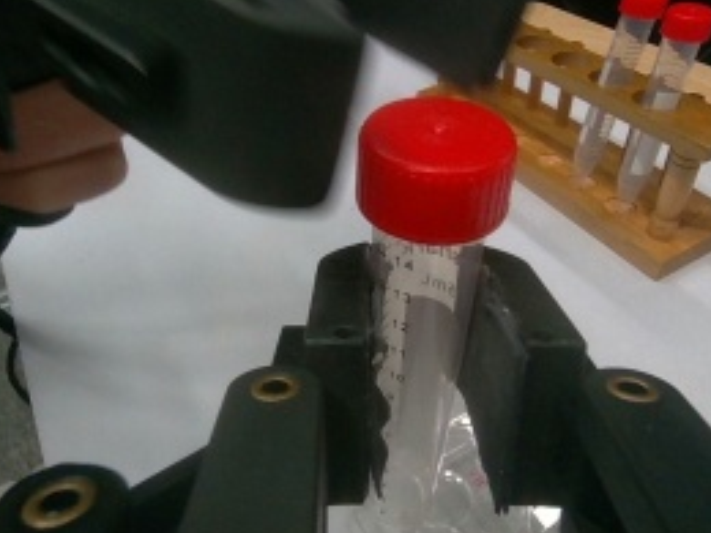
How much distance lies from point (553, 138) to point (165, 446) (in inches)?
12.24

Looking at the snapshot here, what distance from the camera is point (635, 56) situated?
304 millimetres

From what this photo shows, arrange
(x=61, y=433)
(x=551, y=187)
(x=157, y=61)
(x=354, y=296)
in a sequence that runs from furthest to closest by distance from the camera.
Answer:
(x=551, y=187) > (x=61, y=433) > (x=354, y=296) > (x=157, y=61)

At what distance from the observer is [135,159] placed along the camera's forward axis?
460 mm

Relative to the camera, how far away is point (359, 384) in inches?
2.87

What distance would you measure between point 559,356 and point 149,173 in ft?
1.376

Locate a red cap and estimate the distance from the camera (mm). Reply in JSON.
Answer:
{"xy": [436, 170], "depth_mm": 60}

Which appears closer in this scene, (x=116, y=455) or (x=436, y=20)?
(x=436, y=20)

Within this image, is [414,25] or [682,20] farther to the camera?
[682,20]

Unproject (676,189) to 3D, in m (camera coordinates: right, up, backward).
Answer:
(0.166, 0.040, -0.304)

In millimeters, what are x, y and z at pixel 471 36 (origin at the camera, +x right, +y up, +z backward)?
(22, 43, -110)

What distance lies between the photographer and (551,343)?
0.072 metres

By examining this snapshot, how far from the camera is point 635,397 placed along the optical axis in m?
0.068

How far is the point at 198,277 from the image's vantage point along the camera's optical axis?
35.6 cm

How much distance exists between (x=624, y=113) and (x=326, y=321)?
27.9cm

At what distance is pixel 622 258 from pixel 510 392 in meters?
0.295

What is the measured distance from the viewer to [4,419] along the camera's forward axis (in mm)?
1076

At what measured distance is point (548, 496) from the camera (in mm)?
79
